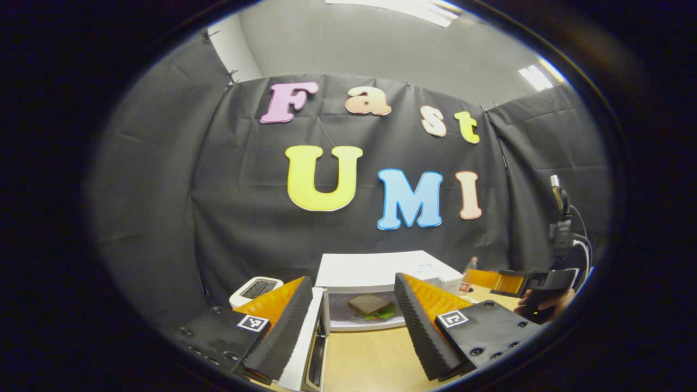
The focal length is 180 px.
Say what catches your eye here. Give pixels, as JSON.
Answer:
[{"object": "wooden table", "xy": [370, 359]}]

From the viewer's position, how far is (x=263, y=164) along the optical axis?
0.716 metres

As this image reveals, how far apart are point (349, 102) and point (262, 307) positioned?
99.4cm

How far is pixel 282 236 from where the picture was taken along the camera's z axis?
27.48 inches

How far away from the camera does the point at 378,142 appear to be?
818 mm

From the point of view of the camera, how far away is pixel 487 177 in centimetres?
88.9

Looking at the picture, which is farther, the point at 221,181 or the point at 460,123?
the point at 460,123

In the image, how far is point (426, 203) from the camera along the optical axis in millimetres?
827

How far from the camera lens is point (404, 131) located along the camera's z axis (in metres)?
0.826

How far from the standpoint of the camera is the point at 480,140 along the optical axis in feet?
2.956

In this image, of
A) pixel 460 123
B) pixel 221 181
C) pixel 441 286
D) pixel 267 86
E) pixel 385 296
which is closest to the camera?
pixel 441 286

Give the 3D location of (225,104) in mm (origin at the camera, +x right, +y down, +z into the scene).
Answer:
(-713, -625, 670)

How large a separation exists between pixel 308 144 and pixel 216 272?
0.881 metres

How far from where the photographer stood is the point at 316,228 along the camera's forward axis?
0.733 m

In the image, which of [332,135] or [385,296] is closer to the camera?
[385,296]

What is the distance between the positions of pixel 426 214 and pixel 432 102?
0.812 meters

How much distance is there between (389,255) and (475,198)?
0.694 metres

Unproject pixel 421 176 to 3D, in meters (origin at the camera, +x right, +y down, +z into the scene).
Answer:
(0.375, -0.134, 0.835)
